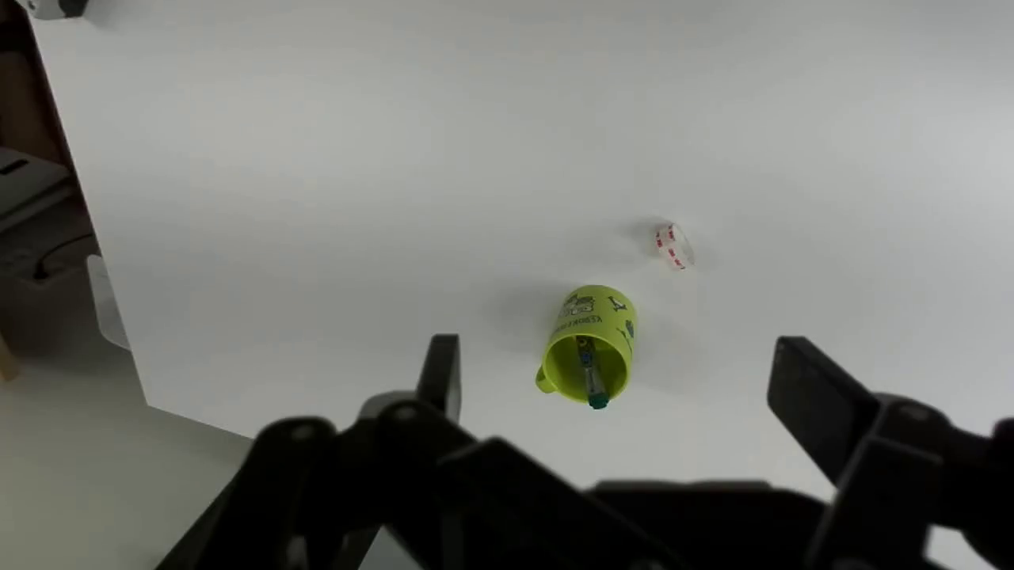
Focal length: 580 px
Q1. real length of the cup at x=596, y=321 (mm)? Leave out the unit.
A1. 124

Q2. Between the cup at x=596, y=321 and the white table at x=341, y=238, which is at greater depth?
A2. white table

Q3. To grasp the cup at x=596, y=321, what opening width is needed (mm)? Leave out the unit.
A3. 79

